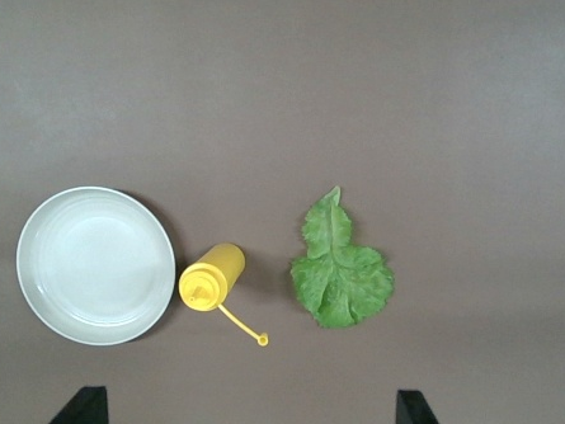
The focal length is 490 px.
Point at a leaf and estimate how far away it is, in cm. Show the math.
Position in the image: (343, 278)
Edge pixels: (305, 221), (365, 317)
Apparent span = √((365 - 305)² + (317 - 221)²) = 113 px
Actual span ≈ 13.7 cm
Depth = focal length × actual span / apparent span = 490 × 13.7 / 113 = 59.4 cm
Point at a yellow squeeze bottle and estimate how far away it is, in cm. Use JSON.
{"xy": [207, 281], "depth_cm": 46.2}
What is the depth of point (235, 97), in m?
0.589
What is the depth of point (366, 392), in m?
0.628
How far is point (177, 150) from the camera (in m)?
0.600
